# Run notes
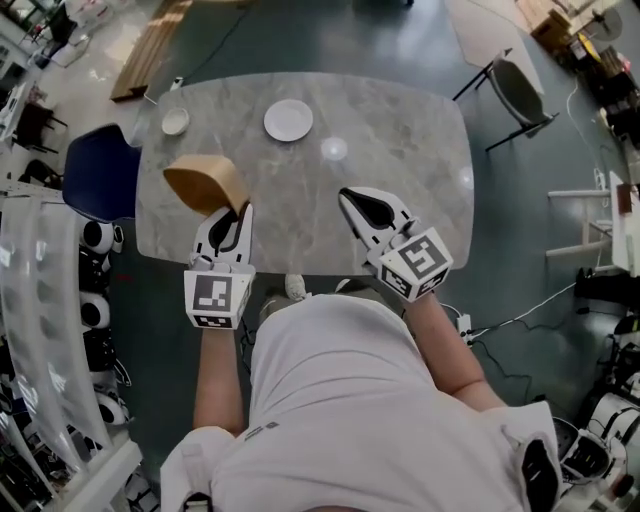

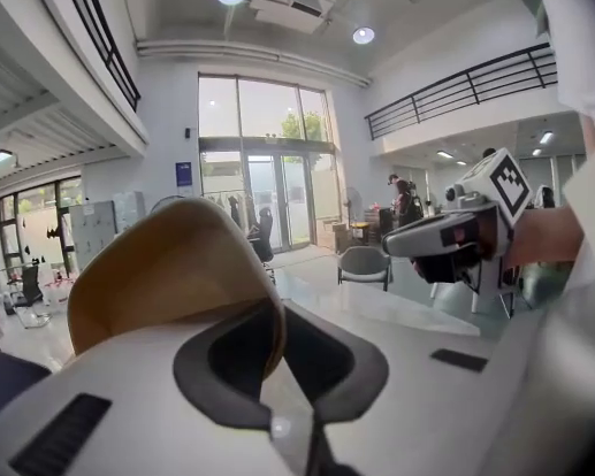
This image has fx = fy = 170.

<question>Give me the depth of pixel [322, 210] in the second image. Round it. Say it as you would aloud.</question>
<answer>Four hundred fifty centimetres.</answer>
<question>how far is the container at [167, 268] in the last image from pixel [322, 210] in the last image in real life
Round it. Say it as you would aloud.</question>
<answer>Four hundred fifty centimetres.</answer>
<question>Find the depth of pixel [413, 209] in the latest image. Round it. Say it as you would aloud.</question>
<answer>Three hundred sixty-nine centimetres.</answer>
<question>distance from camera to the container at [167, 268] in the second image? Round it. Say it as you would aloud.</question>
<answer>Twelve centimetres.</answer>
